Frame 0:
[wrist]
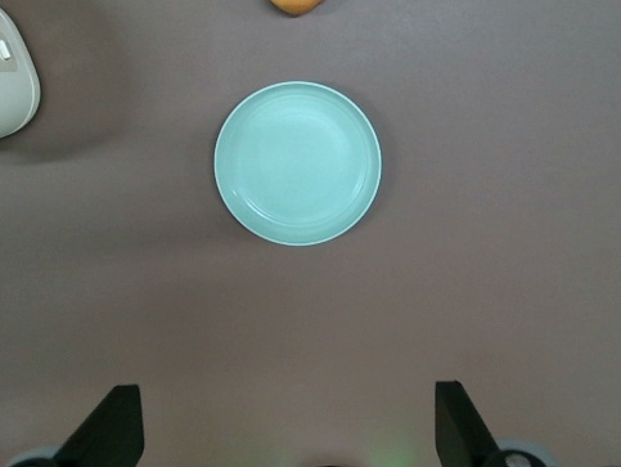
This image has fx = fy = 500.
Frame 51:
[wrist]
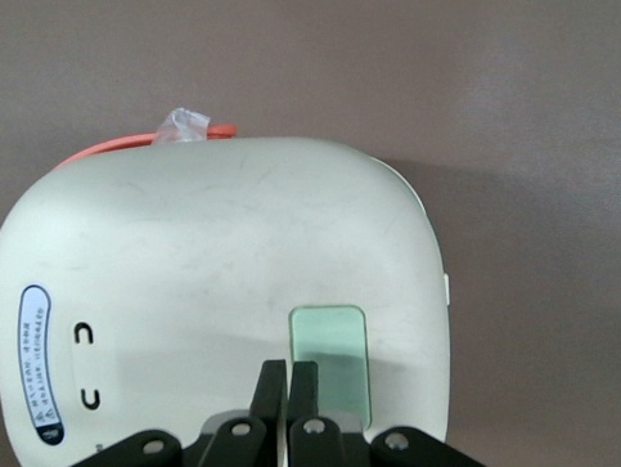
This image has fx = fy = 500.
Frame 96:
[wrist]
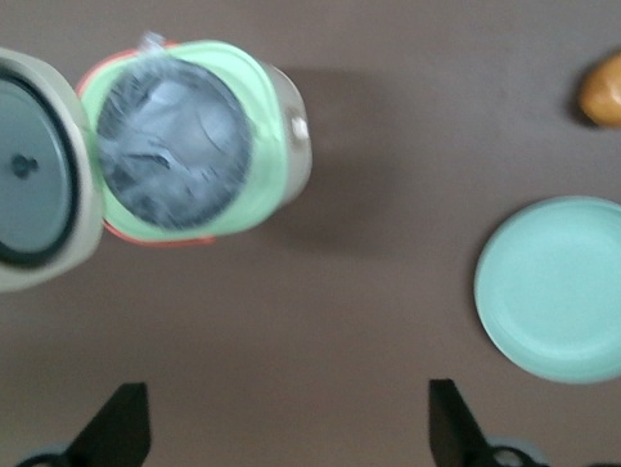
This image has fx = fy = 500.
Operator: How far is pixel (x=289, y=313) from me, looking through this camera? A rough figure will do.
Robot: ~61 centimetres
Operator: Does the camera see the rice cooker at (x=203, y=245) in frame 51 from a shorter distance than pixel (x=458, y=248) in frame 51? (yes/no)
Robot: yes
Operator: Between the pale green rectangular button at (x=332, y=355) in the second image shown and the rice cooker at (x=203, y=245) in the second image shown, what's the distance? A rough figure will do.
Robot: ~6 centimetres
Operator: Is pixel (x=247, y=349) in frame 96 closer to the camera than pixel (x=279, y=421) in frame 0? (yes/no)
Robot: yes
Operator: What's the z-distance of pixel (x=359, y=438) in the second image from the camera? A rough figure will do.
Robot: ~11 centimetres
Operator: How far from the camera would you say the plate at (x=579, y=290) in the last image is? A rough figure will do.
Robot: ~52 centimetres
